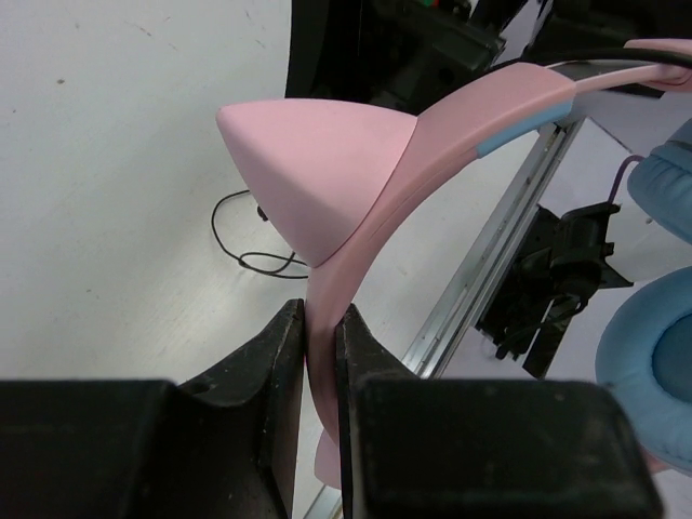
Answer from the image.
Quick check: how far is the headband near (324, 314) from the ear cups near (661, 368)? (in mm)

Somewhere around 142 millimeters.

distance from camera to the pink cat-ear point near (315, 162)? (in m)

Depth: 0.104 meters.

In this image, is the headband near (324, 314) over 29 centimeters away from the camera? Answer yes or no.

No.

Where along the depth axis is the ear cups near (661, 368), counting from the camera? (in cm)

16.6 centimeters or so.

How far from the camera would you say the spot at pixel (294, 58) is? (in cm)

It's roughly 19.8 centimeters from the lens.

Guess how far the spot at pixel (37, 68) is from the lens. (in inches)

It's 17.5 inches away.

